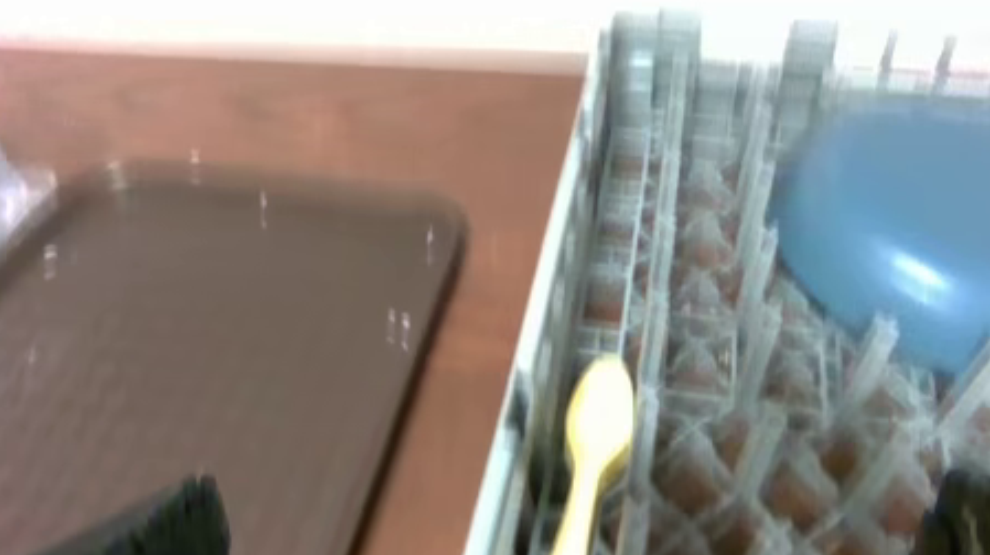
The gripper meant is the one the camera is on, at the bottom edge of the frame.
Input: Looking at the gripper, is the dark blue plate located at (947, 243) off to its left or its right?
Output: right
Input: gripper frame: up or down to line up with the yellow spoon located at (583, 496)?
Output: down
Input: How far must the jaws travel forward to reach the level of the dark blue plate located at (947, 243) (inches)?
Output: 10.0
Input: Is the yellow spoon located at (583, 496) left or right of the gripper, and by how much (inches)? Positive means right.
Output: 0.3
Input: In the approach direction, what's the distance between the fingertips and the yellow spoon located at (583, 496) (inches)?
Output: 7.6
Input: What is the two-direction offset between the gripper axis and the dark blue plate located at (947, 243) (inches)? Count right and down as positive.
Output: 7.3, 2.4
